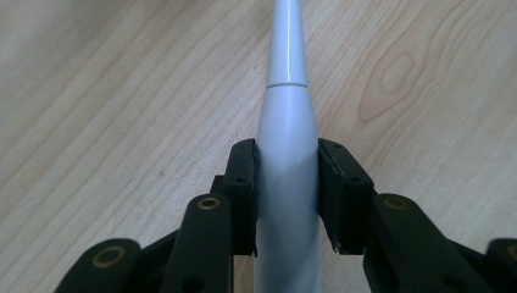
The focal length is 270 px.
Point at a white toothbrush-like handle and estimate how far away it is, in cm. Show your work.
Pixel: (287, 151)
Edge pixels: (257, 146), (317, 146)
Size in pixels = 317 − 257 = 60 px
Real size ≈ 2.1 cm
Depth = focal length × real size ÷ size in pixels = 270 × 2.1 ÷ 60 = 9.4 cm
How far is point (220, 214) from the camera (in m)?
0.067
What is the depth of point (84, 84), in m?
0.133
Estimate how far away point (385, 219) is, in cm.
6.4
